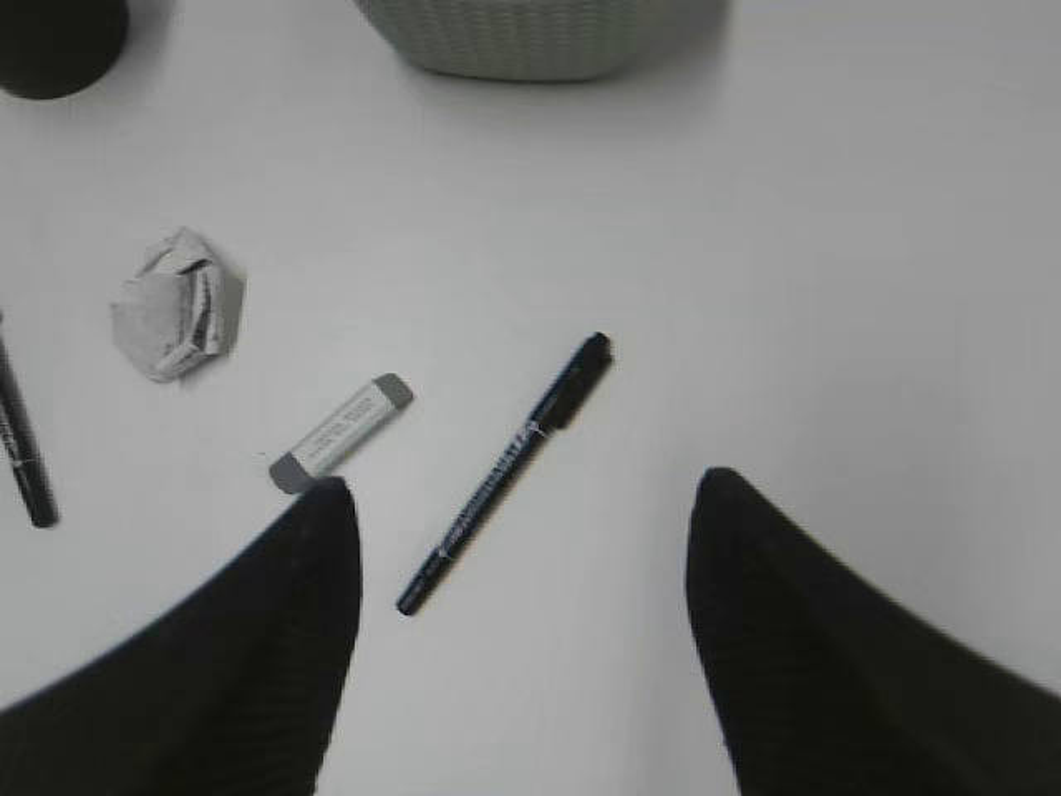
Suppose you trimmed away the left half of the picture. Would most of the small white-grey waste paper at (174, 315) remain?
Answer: No
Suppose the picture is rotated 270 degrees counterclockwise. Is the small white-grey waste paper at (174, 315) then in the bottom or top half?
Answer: Top
